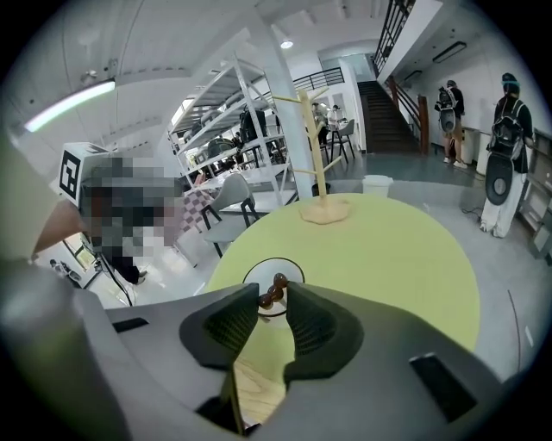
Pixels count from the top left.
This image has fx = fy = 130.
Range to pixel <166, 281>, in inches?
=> The depth is 52.5 inches.
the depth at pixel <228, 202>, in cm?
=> Its depth is about 125.7 centimeters.
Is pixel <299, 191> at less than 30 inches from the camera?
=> no
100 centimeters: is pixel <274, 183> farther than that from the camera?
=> yes
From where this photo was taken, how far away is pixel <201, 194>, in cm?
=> Somewhere near 146.2 centimeters.
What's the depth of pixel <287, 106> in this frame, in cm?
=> It's roughly 123.3 centimeters from the lens.
